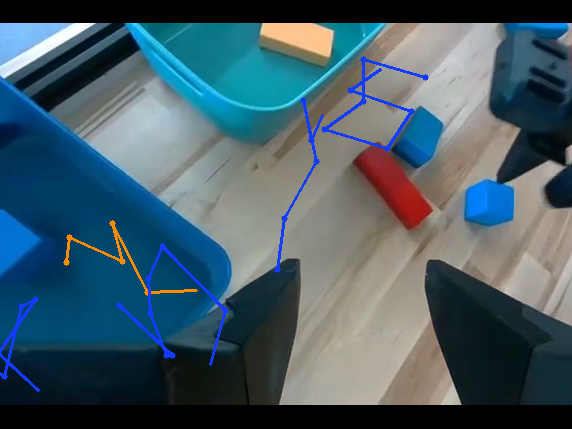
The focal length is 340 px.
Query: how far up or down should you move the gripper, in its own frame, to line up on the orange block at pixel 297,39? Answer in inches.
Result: 3.8 in up
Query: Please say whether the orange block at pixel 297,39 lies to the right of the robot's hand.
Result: no
